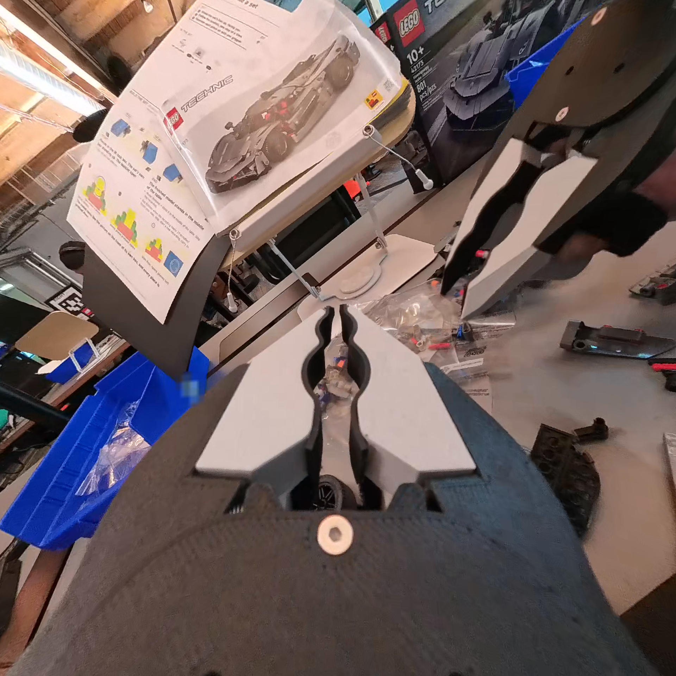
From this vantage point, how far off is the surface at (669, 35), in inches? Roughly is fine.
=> 4 in
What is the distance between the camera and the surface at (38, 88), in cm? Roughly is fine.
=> 294 cm
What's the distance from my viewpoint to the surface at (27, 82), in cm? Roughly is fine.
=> 278 cm
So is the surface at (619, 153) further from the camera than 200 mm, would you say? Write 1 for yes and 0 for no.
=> 0
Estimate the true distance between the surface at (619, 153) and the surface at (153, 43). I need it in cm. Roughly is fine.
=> 711 cm
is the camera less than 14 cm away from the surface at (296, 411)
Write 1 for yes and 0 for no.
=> 1
